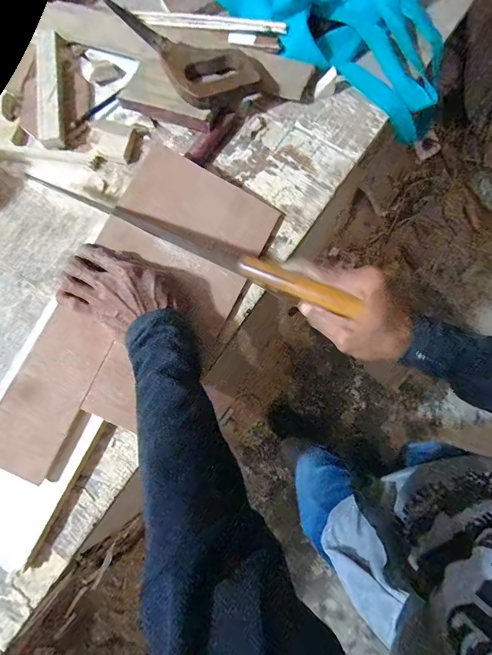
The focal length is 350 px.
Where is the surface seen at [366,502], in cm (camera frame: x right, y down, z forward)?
(17.9, 26.0, 51.3)

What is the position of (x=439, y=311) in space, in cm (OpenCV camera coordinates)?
(70.2, -5.7, 125.9)

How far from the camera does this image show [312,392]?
4.016 ft

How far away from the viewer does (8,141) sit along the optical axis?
1.609 feet

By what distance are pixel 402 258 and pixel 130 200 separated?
3.681ft

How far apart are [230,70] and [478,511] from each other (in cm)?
61.8

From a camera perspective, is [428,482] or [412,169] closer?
[428,482]

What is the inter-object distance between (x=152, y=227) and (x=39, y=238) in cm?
17.1

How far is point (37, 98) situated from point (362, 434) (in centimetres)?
119.9

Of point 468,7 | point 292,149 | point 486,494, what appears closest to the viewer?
point 486,494

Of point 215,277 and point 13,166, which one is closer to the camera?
point 215,277

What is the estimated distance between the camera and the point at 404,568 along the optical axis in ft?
1.202

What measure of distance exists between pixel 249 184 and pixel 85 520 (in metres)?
0.465

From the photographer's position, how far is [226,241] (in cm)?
43.4

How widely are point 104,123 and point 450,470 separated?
26.88 inches

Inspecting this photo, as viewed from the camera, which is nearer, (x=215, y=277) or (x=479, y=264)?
(x=215, y=277)

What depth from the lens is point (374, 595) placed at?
40.7cm

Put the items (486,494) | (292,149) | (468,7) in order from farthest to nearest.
(468,7)
(292,149)
(486,494)

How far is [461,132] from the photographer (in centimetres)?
119.3

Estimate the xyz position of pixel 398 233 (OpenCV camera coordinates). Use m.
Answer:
(0.562, -0.346, 1.279)

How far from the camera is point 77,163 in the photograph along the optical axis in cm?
47.9

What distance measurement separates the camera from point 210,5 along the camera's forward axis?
505 millimetres

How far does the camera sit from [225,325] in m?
0.424
